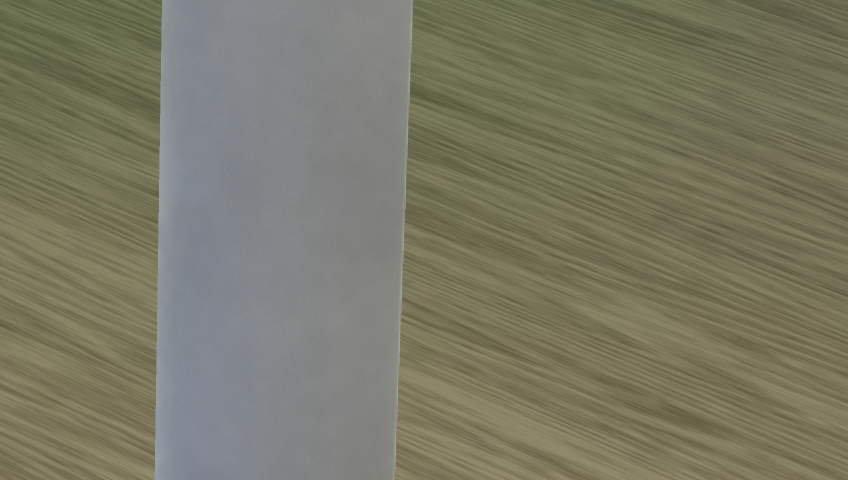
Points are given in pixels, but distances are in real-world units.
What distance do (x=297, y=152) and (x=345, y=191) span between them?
0.84 inches

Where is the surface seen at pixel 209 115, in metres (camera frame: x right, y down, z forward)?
(-0.067, -0.039, 1.137)

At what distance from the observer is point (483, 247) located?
3.593 m

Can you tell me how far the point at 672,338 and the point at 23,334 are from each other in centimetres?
60.9

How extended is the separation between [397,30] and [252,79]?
0.164 ft

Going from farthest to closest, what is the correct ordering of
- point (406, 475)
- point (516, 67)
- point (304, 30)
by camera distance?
point (516, 67), point (406, 475), point (304, 30)

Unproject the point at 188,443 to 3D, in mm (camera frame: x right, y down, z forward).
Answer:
(-76, 66, 1178)

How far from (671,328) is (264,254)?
2.324m

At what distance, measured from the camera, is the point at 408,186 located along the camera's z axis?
3710 millimetres

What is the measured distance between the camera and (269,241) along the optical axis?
1142mm

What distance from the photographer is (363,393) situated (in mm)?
1172

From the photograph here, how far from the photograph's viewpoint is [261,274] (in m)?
1.147

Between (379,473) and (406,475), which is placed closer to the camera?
(379,473)

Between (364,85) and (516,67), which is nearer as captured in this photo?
(364,85)

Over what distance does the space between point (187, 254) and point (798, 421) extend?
2184 mm

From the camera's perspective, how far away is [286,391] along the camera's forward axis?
116.0cm

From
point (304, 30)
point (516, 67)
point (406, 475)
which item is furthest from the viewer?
point (516, 67)

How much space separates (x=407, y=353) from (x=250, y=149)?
89.34 inches

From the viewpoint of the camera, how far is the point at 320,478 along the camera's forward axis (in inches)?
46.13

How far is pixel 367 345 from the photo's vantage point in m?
1.167

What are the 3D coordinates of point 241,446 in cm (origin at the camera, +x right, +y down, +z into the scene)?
(-5.8, 6.6, 116.7)

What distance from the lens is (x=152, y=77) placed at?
12.916ft
